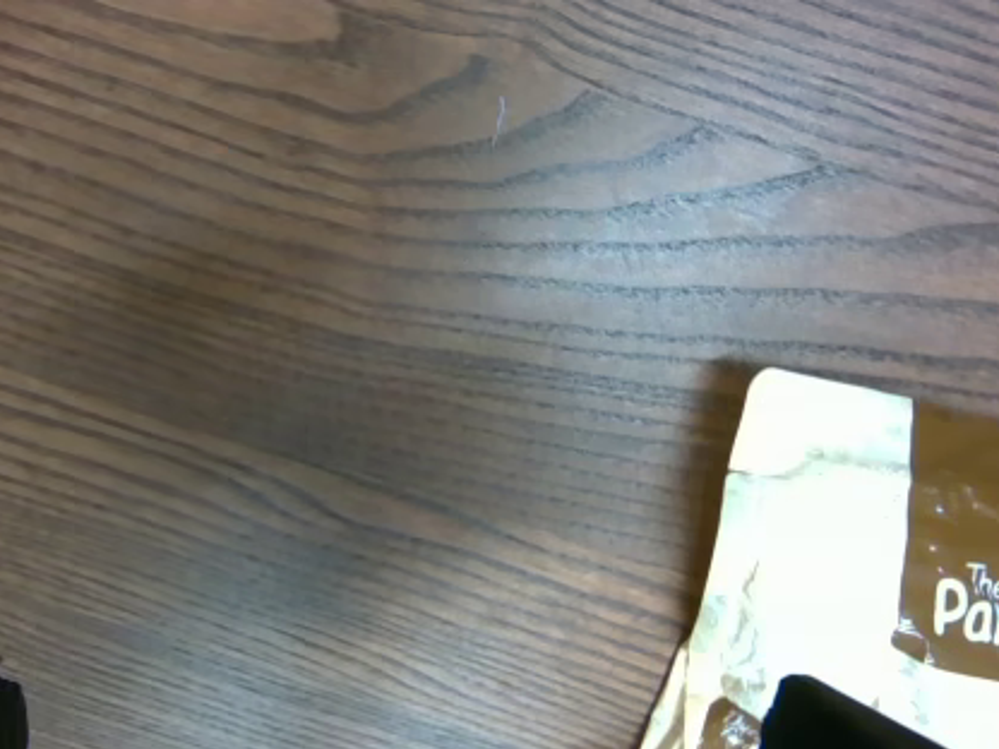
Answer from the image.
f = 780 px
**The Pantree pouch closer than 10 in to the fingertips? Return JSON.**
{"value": true}

